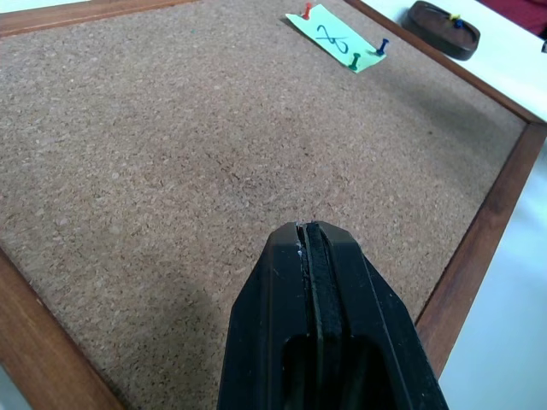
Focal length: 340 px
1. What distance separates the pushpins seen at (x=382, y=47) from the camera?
Somewhere near 0.304 m.
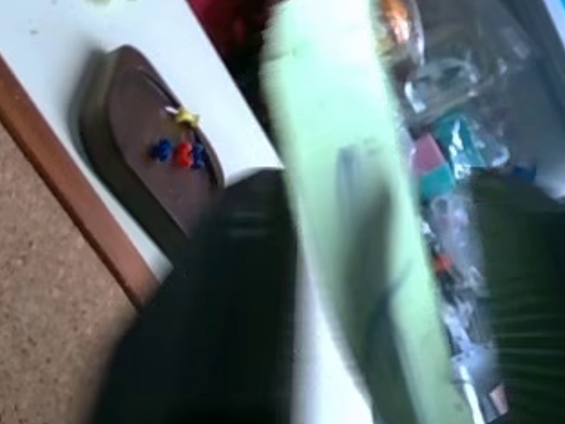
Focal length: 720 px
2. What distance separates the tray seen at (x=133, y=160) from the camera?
Somewhere near 0.304 m.
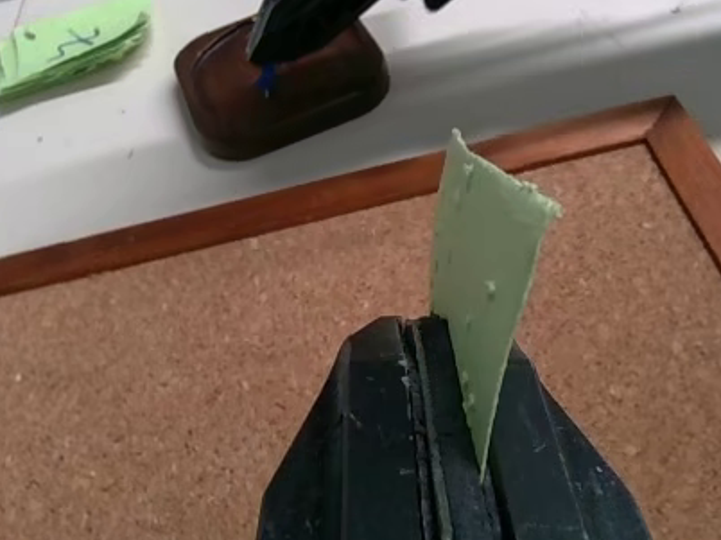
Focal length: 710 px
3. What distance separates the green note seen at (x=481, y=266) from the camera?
Somewhere near 0.074 m.
